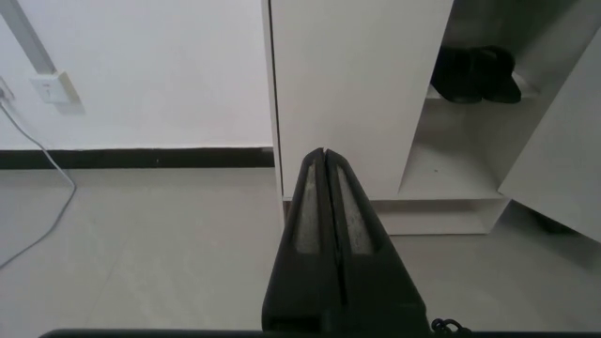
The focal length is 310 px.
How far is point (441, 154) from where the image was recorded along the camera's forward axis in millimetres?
712

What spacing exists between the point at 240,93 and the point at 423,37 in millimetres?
445

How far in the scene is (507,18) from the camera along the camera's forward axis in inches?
24.25

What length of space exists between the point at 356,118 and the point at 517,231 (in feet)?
1.756

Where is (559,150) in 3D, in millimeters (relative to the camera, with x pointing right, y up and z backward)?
(429, 35, -510)

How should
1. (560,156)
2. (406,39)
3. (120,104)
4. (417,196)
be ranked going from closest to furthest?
(406,39) → (560,156) → (417,196) → (120,104)

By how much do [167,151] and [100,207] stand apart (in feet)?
0.700

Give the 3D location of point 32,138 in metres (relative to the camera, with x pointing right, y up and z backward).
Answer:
(-0.704, 0.088, -0.819)

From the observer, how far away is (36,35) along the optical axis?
652 mm

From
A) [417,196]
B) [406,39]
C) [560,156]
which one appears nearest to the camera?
[406,39]

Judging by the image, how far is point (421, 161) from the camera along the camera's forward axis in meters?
0.698

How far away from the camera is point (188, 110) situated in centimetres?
76.7

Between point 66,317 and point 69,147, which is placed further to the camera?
point 69,147

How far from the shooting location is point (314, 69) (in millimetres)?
433

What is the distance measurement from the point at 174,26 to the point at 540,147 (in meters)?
0.724

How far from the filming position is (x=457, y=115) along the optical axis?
769mm

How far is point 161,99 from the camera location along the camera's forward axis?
74.9 centimetres

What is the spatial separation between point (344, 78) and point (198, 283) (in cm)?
49.0

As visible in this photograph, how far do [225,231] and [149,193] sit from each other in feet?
0.815

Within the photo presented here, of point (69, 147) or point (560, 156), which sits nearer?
point (560, 156)

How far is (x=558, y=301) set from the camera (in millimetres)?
608

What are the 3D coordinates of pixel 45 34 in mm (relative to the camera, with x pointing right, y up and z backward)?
(-530, 287, -651)

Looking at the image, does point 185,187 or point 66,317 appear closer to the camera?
point 66,317
